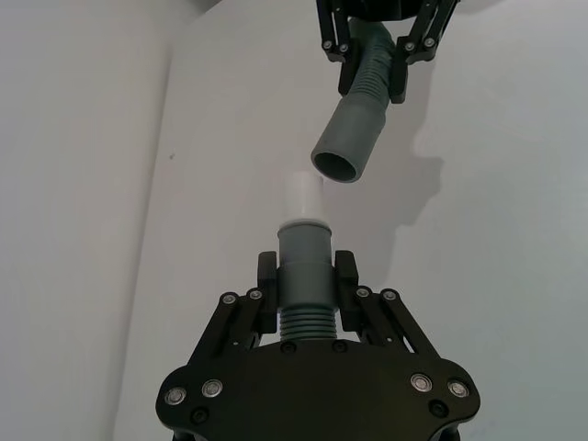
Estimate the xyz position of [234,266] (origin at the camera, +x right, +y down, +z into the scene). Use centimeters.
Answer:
(-5.5, 4.3, 34.3)

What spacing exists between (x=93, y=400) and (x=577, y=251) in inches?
19.76

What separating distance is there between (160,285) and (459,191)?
30.4cm

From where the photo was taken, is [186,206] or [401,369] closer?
[401,369]

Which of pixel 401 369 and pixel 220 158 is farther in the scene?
pixel 220 158

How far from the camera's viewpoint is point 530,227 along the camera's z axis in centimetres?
24.9

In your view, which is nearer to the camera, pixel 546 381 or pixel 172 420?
pixel 172 420

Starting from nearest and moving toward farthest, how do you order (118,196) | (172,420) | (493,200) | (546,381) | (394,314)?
(172,420) < (394,314) < (546,381) < (493,200) < (118,196)

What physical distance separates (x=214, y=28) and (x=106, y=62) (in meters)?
0.26

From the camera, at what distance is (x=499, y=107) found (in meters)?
0.32

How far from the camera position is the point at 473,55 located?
0.37m

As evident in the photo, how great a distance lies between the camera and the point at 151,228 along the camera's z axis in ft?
1.43

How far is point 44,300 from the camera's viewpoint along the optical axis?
40.5 cm

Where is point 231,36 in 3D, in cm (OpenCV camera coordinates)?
(-11.4, -34.7, 67.2)

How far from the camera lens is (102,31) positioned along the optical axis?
56.5cm

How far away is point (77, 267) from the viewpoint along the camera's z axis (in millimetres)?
446

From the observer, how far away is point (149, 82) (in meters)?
0.64

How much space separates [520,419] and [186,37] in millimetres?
843

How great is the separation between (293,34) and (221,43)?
0.17 meters

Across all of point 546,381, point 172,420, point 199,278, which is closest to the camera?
point 172,420

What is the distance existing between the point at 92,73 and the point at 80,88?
0.04 metres

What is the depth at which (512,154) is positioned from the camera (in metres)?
0.29

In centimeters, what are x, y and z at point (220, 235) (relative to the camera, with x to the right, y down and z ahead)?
(-7.4, 1.4, 37.4)
